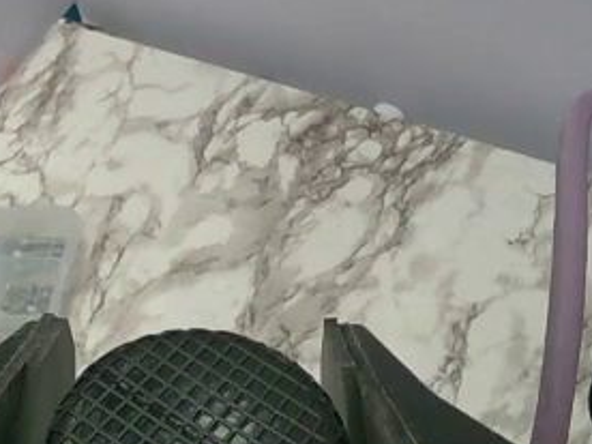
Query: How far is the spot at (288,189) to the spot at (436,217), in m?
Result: They're about 0.125m apart.
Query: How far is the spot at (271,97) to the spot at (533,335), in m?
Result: They're about 0.321m apart.
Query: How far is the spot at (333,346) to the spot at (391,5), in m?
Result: They're about 0.612m apart.
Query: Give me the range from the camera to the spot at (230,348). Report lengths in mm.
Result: I'd say 115mm.
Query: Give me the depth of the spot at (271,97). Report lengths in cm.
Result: Close to 78.1cm.
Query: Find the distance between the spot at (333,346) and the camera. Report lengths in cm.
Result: The depth is 13.3cm.
